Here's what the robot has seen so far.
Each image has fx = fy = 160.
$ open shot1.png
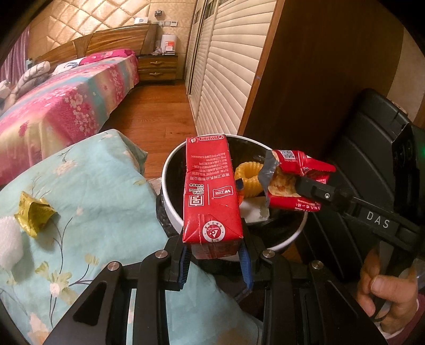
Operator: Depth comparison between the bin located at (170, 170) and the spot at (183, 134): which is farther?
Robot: The spot at (183, 134)
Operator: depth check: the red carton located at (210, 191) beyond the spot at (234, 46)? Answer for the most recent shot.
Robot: No
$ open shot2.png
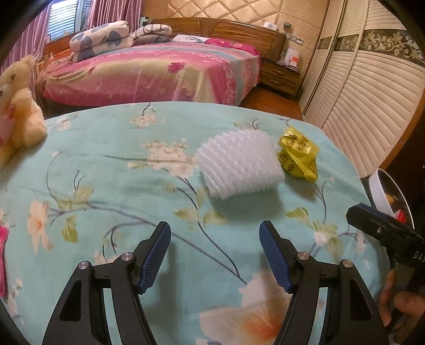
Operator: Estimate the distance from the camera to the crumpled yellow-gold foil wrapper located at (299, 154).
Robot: 6.8 in
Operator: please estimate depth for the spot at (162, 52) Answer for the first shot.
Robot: 61.3 in
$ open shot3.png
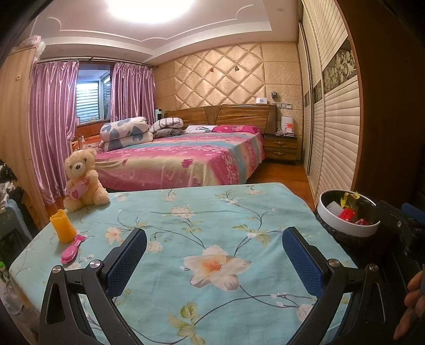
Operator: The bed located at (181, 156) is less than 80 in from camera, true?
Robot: Yes
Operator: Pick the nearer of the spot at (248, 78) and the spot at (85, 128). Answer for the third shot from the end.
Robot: The spot at (248, 78)
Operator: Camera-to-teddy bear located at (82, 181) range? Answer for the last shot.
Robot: 16.9 in
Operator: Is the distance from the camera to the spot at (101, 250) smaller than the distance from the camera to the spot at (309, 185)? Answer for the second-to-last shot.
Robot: Yes
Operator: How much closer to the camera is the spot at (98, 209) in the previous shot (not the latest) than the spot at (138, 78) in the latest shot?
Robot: 98.5 in
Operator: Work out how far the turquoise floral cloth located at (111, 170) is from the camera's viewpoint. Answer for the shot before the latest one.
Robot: 6.1 in
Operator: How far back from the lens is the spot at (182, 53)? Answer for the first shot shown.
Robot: 69.8 in
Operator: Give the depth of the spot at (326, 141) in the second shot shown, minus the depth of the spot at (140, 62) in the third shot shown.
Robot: -88.1 in
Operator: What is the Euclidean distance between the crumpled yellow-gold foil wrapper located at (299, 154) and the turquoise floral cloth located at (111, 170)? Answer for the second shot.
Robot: 8.3 in
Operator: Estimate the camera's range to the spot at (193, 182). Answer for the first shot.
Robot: 3.8 in
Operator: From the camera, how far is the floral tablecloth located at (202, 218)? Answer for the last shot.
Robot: 15.6 in
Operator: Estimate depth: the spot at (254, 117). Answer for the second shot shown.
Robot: 10.7 in
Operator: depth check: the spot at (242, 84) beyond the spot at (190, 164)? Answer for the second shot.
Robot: Yes
